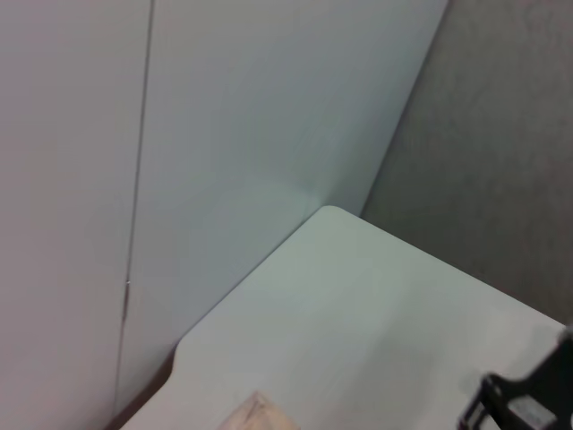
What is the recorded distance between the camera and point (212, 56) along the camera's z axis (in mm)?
389

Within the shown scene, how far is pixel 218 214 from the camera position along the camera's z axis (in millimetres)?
526

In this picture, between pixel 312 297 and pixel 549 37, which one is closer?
pixel 312 297

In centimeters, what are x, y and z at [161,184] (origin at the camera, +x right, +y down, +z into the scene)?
(-8.9, -2.4, 41.0)

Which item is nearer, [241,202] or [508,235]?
[241,202]

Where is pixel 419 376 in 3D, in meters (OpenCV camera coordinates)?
(0.159, 0.182, 0.628)

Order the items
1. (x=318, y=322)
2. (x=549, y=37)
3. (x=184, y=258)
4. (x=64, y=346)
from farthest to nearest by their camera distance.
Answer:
(x=549, y=37), (x=318, y=322), (x=184, y=258), (x=64, y=346)

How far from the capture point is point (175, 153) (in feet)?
1.33

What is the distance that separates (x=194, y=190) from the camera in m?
0.46

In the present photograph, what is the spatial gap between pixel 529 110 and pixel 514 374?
1.620 feet

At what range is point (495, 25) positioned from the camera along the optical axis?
917 millimetres

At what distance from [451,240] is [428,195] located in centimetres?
10.9

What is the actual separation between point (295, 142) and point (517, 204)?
605 mm

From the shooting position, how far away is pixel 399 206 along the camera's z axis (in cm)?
117.0

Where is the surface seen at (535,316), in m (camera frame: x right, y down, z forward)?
(0.348, 0.136, 0.752)

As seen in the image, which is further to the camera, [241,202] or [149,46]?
[241,202]

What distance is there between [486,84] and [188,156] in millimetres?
718

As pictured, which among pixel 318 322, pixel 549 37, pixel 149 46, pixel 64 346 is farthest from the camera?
pixel 549 37

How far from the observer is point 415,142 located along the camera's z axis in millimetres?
1082

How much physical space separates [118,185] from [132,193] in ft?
0.06

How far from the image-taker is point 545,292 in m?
1.09

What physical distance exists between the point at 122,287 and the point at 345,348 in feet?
0.99

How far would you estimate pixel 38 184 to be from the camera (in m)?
0.30
